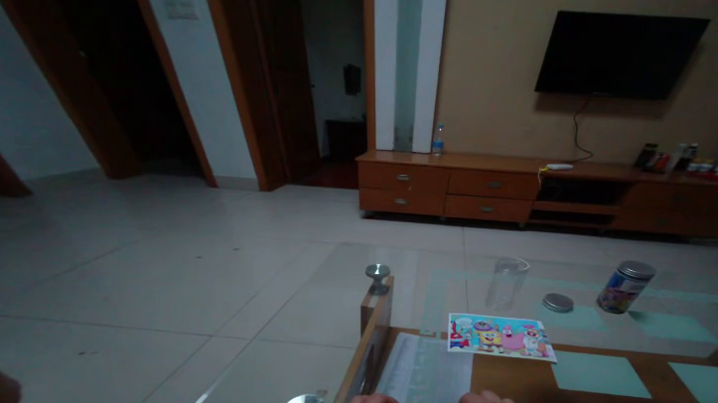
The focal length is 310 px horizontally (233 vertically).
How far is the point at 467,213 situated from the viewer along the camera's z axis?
66.86 inches

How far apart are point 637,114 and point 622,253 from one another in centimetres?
98.1

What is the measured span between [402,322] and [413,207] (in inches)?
40.08

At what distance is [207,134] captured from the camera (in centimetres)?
231.6

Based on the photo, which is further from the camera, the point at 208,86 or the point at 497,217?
the point at 208,86

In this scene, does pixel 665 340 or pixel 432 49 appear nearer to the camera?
pixel 665 340

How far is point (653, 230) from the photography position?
56.65 inches

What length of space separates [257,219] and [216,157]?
28.90 inches

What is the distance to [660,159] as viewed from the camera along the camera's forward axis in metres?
1.643

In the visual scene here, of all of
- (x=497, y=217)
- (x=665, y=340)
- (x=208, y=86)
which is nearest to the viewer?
(x=665, y=340)

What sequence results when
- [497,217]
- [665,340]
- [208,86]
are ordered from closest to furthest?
1. [665,340]
2. [497,217]
3. [208,86]

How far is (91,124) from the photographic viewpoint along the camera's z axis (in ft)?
8.000

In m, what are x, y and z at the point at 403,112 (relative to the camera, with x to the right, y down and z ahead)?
(0.265, -0.630, 1.884)

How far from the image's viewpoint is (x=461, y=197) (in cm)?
166.2

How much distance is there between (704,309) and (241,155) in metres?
2.736

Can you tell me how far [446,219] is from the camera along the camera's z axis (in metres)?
1.757

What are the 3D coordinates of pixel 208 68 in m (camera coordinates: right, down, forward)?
(-0.763, -0.901, 2.144)

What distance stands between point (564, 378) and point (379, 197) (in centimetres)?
150.2

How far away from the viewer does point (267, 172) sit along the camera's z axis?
2453 mm

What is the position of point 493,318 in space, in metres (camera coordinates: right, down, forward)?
(0.221, 0.254, 0.444)

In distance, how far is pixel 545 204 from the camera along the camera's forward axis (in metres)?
1.555

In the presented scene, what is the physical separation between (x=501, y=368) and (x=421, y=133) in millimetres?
1612
